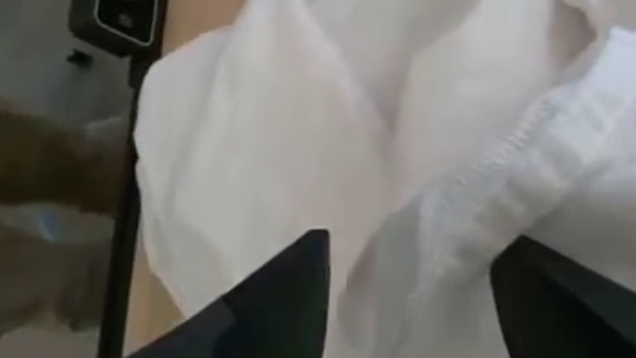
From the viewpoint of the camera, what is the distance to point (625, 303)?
0.070 m

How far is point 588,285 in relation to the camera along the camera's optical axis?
0.249ft

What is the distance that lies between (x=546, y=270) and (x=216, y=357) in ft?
0.167

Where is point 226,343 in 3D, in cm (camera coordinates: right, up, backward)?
(-1.0, -1.9, -6.4)

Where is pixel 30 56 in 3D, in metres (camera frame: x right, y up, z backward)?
(-0.965, 0.418, -1.934)

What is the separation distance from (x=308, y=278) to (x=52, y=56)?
2.033 metres

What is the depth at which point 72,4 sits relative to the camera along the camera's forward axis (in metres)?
0.360

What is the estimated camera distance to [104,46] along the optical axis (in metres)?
0.370

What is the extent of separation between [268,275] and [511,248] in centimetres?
4.3

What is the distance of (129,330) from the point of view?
0.346 metres

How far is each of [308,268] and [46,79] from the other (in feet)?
6.591

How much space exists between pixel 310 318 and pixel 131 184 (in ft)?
1.024

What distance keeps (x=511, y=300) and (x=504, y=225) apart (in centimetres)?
1.3

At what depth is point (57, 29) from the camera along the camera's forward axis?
6.212 feet

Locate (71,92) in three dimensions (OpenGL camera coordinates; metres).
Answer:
(-0.766, 0.271, -1.780)

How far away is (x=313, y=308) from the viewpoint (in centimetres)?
8.6

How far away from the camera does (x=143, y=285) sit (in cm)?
34.8

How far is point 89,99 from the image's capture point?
1.725 meters
